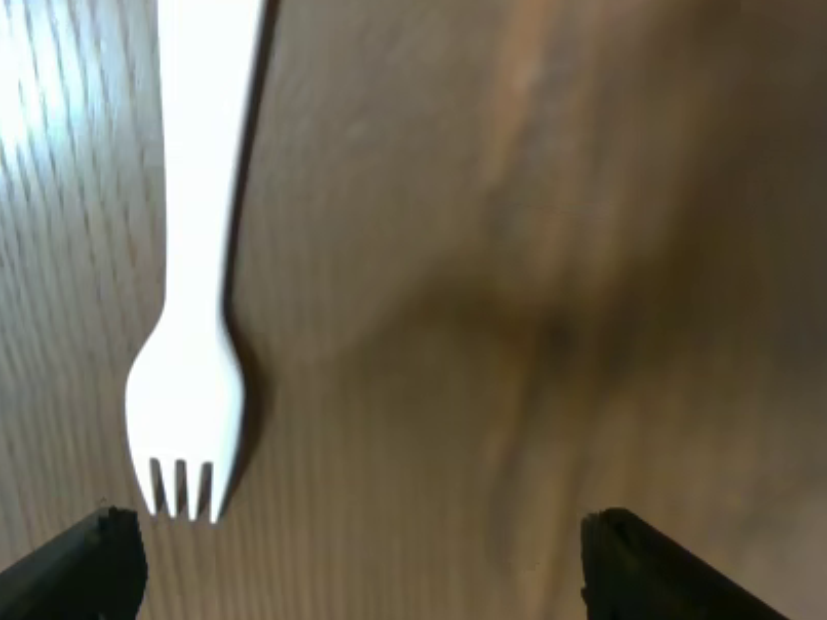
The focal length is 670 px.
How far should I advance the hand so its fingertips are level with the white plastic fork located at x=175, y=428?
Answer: It's 6.1 centimeters.
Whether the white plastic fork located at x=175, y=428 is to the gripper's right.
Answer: no
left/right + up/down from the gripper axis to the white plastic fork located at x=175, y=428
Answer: You'd move 4.2 centimeters left and 2.4 centimeters down.
